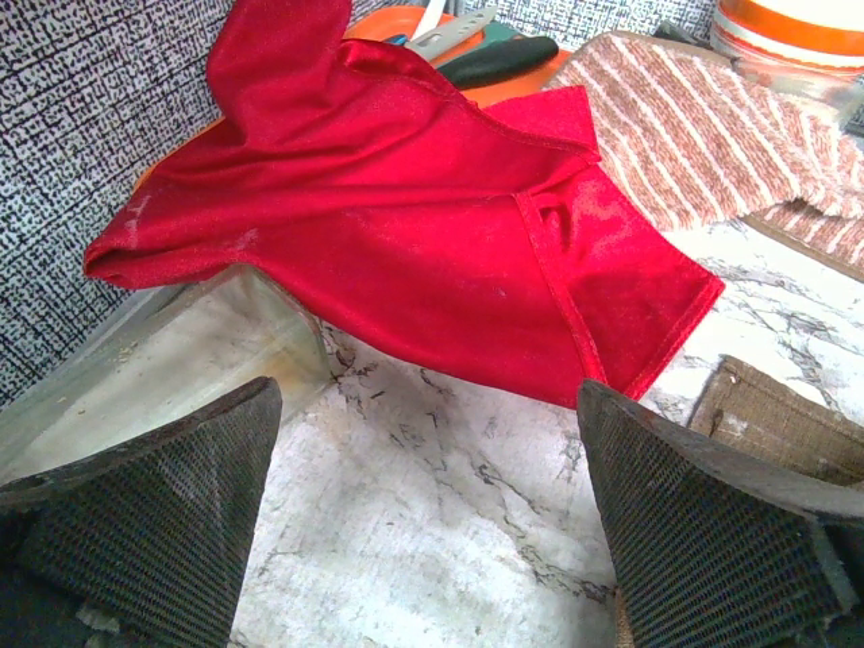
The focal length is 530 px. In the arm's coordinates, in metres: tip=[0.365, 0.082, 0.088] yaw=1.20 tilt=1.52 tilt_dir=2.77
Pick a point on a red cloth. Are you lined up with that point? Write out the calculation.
Red cloth: at (461, 235)
Spot straight below the gripper: (405, 492)
Gap right in the image ≈ 0.020 m
Gap up in the image ≈ 0.097 m
Image right, in the arm's axes = (cos(yaw), sin(yaw)) = (cos(1.20), sin(1.20)) = (0.362, 0.932)
Image up, in the arm's axes = (-sin(yaw), cos(yaw)) = (-0.932, 0.362)
Move = gap right × image right + gap up × image up = 0.020 × (0.362, 0.932) + 0.097 × (-0.932, 0.362) = (-0.083, 0.054) m
Target = tip + move = (0.365, 0.082) + (-0.083, 0.054) = (0.282, 0.136) m
Length of the move = √((-0.083)² + 0.054²) = 0.099 m
Lined up (within 0.02 m)? 0.099 ≥ 0.02, so no
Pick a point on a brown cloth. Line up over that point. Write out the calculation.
Brown cloth: at (704, 145)
Spot straight below the gripper: (405, 492)
Gap right in the image ≈ 0.167 m
Gap up in the image ≈ 0.192 m
Image right, in the arm's axes = (cos(yaw), sin(yaw)) = (cos(1.20), sin(1.20)) = (0.362, 0.932)
Image up, in the arm's axes = (-sin(yaw), cos(yaw)) = (-0.932, 0.362)
Move = gap right × image right + gap up × image up = 0.167 × (0.362, 0.932) + 0.192 × (-0.932, 0.362) = (-0.118, 0.225) m
Target = tip + move = (0.365, 0.082) + (-0.118, 0.225) = (0.247, 0.307) m
Length of the move = √((-0.118)² + 0.225²) = 0.254 m
Lined up to begin with (within 0.02 m)? 0.254 ≥ 0.02, so no
